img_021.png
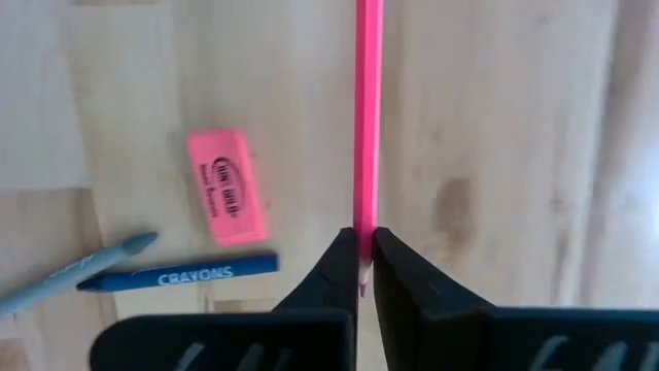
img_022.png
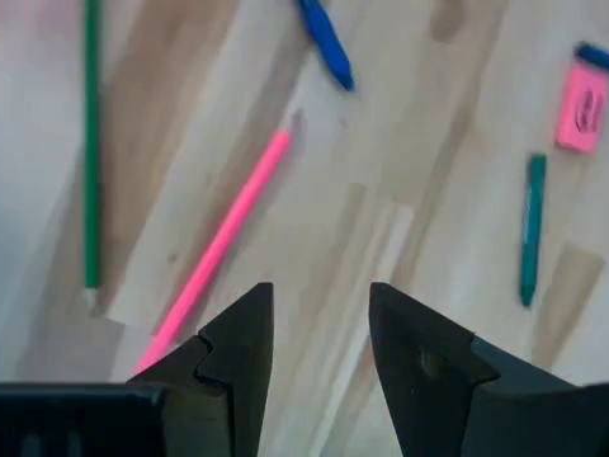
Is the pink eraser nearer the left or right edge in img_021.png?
left

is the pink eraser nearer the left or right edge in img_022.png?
right

